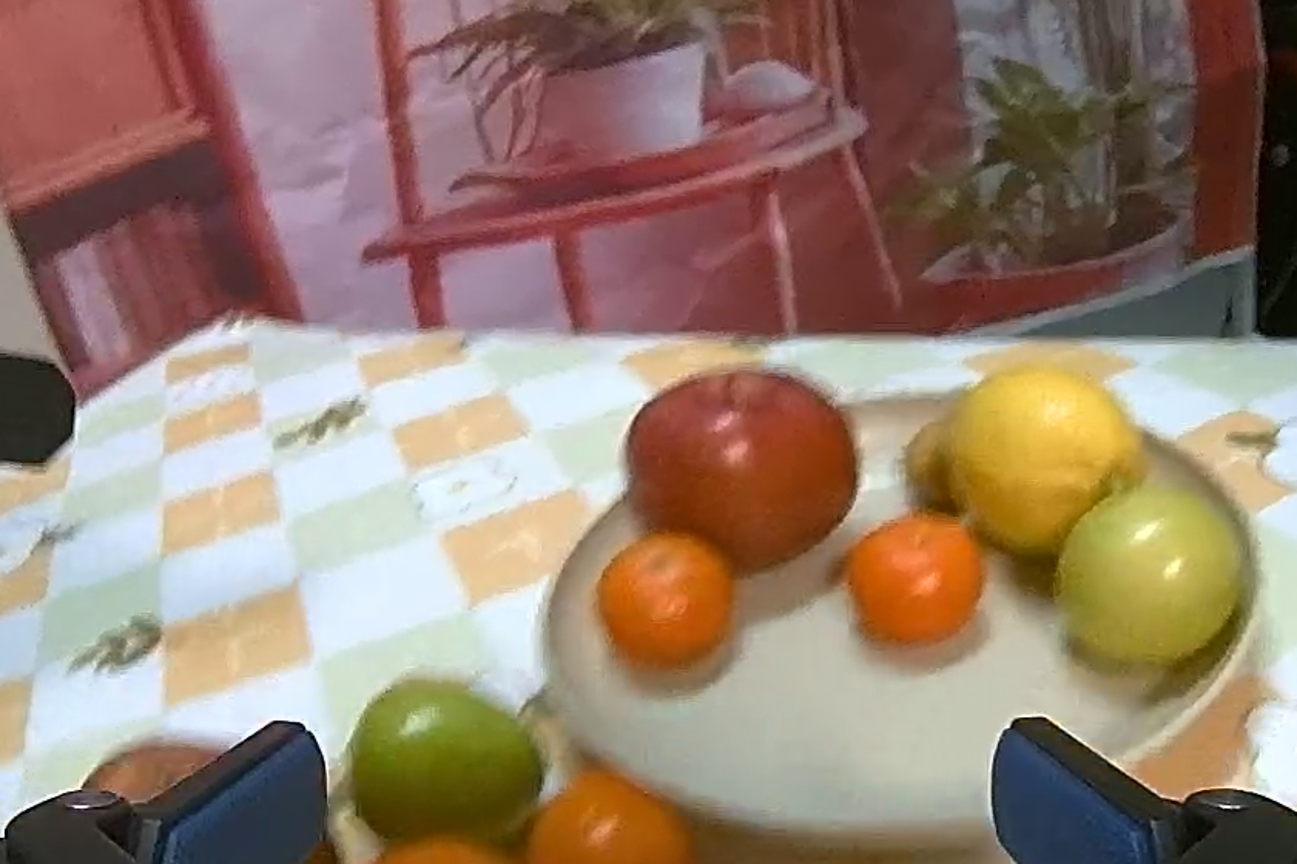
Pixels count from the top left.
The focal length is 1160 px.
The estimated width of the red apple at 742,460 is 7 centimetres.
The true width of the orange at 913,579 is 4 centimetres.
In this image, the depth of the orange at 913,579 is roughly 30 centimetres.
